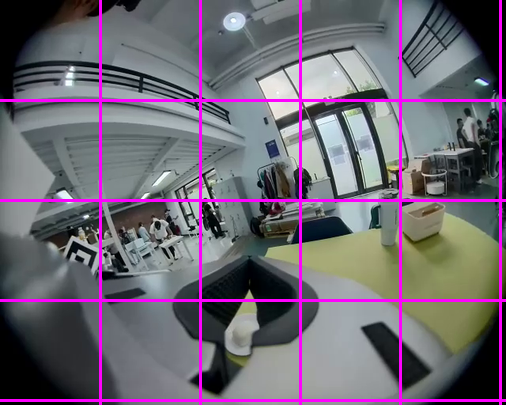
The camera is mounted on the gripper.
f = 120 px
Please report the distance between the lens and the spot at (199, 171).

4.59 metres

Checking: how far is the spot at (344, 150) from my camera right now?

2.55 metres

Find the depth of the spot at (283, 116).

2.94 metres

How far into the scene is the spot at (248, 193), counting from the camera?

3.76 metres

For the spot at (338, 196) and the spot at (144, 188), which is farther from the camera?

The spot at (144, 188)

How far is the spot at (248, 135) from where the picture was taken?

3.29 metres

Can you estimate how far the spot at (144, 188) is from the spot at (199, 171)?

2.44 metres

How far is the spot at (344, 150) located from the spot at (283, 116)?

1.92 metres

